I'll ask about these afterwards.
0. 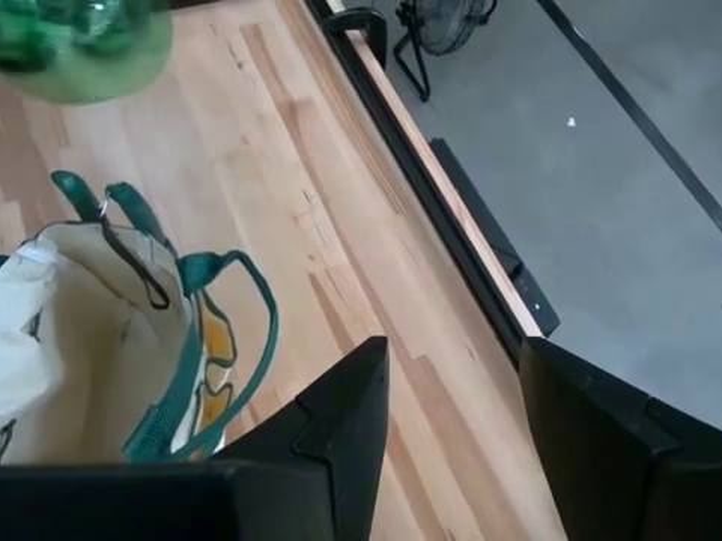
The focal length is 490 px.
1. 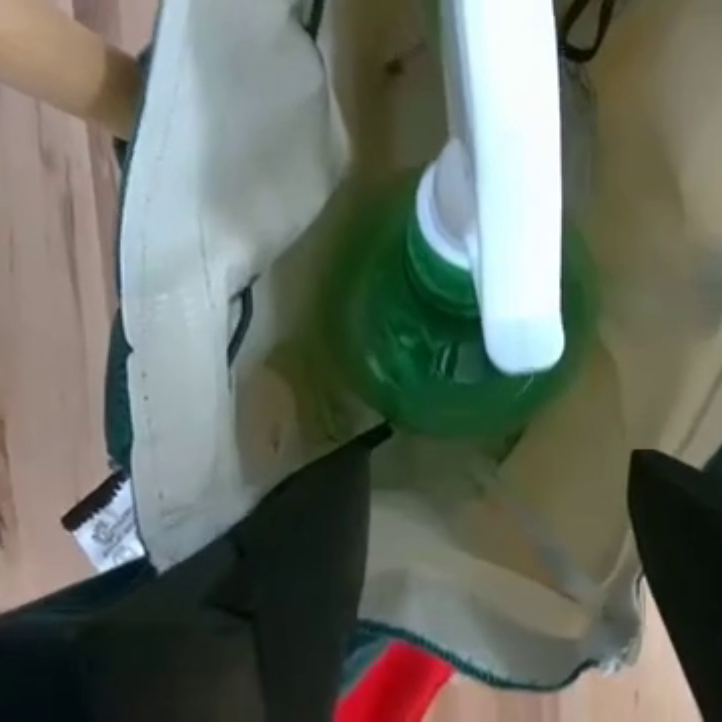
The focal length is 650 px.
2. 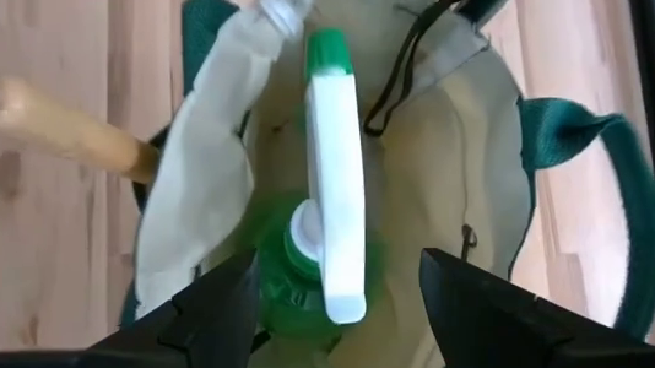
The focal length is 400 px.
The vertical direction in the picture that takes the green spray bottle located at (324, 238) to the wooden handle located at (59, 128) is up.
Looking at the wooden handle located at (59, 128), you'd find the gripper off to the right in this shot.
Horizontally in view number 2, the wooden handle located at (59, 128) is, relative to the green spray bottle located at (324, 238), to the left.
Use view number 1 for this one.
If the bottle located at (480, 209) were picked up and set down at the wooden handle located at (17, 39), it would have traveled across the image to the left.
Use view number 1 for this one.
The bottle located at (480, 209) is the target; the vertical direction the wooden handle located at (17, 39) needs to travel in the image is down.
